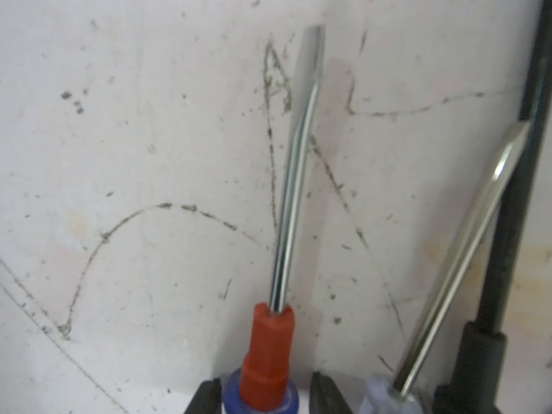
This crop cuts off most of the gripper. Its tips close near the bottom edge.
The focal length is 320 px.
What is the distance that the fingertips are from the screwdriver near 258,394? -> 0.016 m.
